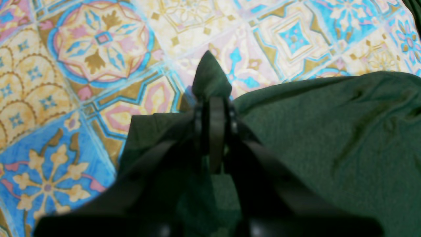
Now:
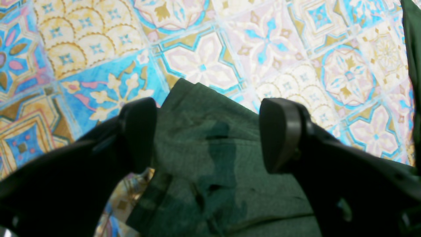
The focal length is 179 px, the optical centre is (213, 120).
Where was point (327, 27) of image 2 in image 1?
[304, 50]
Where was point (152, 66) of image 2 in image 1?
[85, 132]
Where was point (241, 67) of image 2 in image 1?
hidden
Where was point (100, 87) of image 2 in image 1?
[21, 168]
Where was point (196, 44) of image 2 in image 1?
[141, 95]
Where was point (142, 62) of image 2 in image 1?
[72, 128]
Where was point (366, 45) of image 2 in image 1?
[356, 63]
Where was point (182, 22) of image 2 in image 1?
[121, 70]
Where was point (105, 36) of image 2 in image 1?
[24, 102]
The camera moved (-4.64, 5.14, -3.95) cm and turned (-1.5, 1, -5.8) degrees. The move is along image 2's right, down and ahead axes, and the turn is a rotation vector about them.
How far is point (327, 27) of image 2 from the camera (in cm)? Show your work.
In image 1: (304, 50)
Lens distortion: small
Corrected for the turn = (304, 50) rotated by (1.5, -1, 5.8) degrees = (308, 55)
Parallax in y = 55 - 27 = 28 px
Pixels from centre = 55 - 120 = -65 px
Depth = (focal length × move down - pixels from centre × move ahead) / parallax = (179 × 5.14 - (-65) × (-3.95)) / 28 = (920.06 - 256.75) / 28 = 663.31 / 28 = 23.7 cm
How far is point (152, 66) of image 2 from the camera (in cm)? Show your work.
In image 1: (85, 132)
Lens distortion: small
Corrected for the turn = (85, 132) rotated by (1.5, -1, 5.8) degrees = (80, 114)
Parallax in x = 80 - 152 = -72 px
Pixels from centre = 80 - 213 = -133 px
Depth = (focal length × move right - pixels from centre × move ahead) / parallax = (179 × (-4.64) - (-133) × (-3.95)) / (-72) = (-830.56 - 525.35) / (-72) = -1355.91 / (-72) = 18.8 cm
